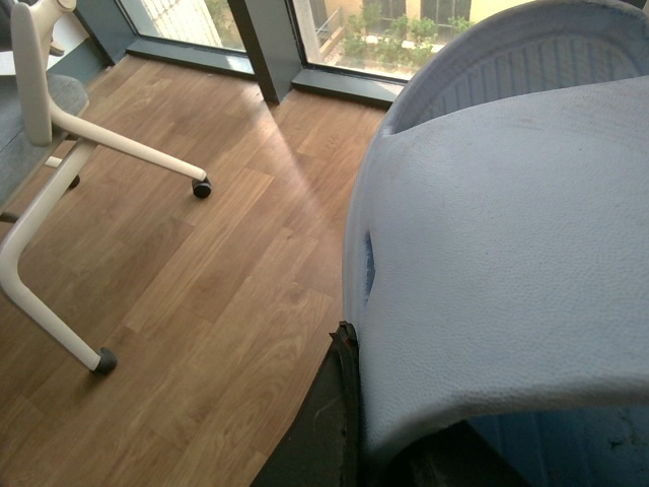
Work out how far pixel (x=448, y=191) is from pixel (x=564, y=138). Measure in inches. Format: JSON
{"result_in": 0.9}
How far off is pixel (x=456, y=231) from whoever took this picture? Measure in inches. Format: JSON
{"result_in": 2.7}
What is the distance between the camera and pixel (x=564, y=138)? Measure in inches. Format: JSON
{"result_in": 2.9}
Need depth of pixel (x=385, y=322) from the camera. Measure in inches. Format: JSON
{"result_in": 2.9}
